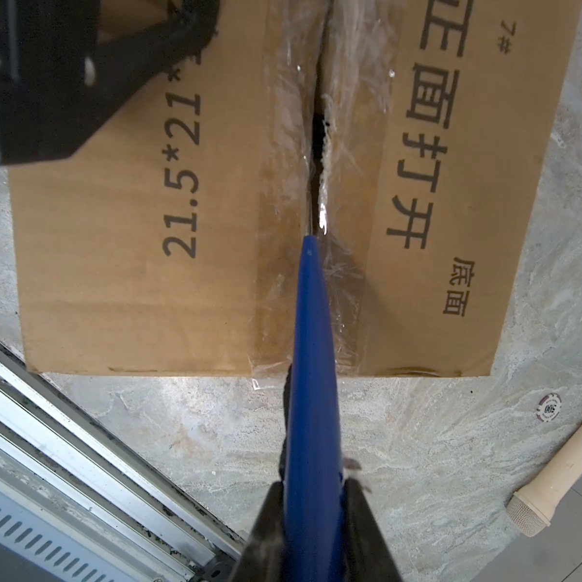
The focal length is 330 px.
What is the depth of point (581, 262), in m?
0.410
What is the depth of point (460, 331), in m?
0.162
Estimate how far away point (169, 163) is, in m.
0.121
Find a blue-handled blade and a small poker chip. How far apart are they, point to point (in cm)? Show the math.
Blue-handled blade: pixel (313, 518), depth: about 6.9 cm
Small poker chip: pixel (549, 407), depth: about 45.6 cm
Gap in the image plane: about 34.8 cm
Depth gap = 45.6 - 6.9 = 38.7 cm
Total distance = sqrt(gap in the image plane^2 + depth gap^2) = sqrt(34.8^2 + 38.7^2) = 52.0 cm
